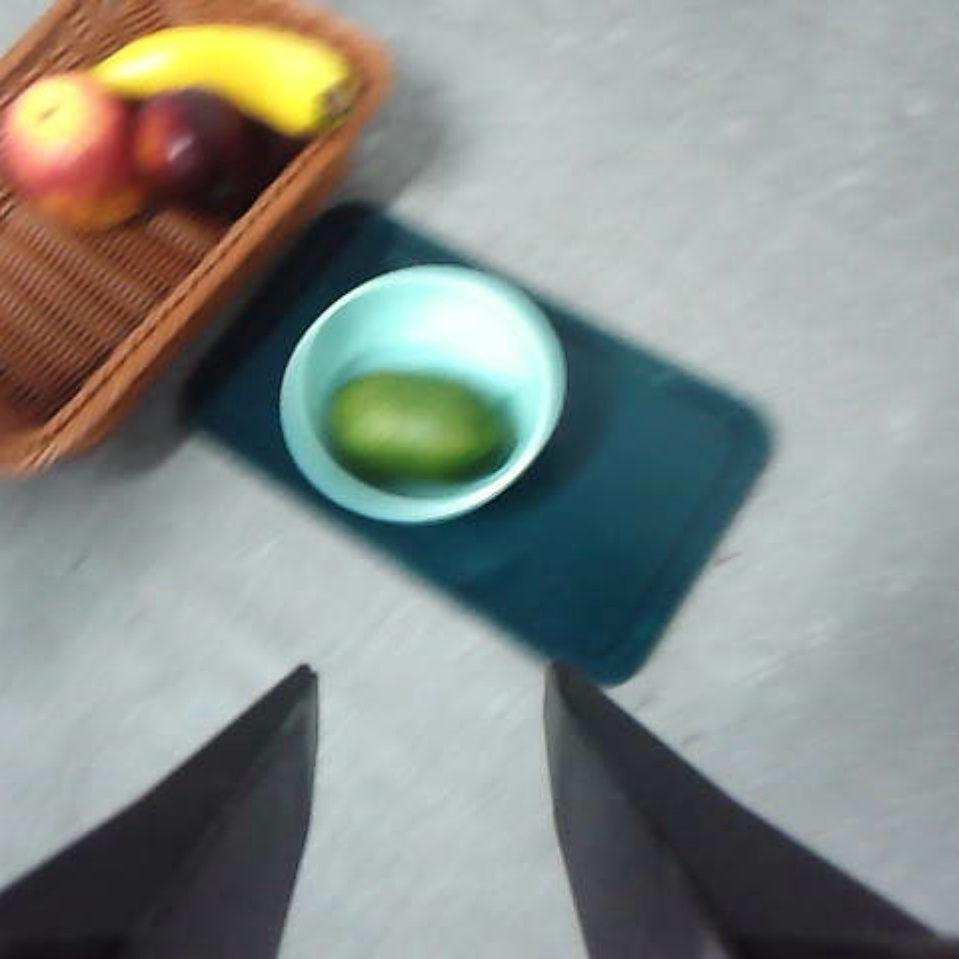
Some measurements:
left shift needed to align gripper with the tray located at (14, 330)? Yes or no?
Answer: yes
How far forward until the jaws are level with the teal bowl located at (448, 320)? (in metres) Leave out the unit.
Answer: 0.323
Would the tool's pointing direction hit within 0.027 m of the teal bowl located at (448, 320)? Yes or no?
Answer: yes
